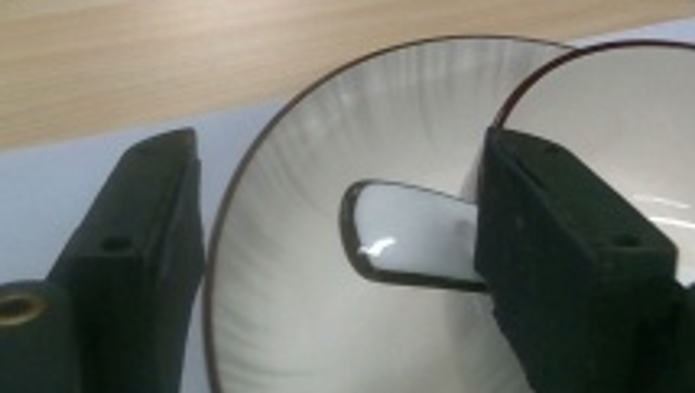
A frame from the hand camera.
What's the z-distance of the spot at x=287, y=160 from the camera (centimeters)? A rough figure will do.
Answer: 19
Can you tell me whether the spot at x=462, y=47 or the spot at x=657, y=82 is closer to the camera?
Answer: spot at x=657, y=82
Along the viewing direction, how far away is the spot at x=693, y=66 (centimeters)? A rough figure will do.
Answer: 17
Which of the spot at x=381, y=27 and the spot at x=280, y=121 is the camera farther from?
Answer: spot at x=381, y=27
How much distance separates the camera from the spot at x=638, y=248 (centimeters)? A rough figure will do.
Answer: 7
